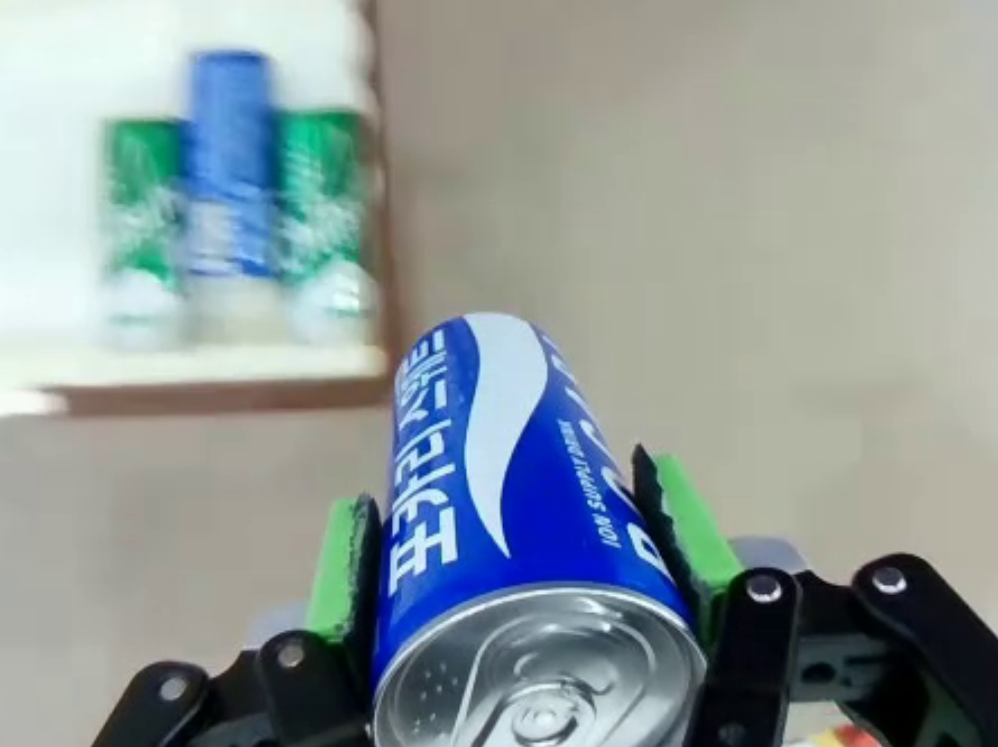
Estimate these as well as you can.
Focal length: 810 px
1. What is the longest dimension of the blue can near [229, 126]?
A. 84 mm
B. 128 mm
B
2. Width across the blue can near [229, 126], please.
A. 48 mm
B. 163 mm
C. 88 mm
A
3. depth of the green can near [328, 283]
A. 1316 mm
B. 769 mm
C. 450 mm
C
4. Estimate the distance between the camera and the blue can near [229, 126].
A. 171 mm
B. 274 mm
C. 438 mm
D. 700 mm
C
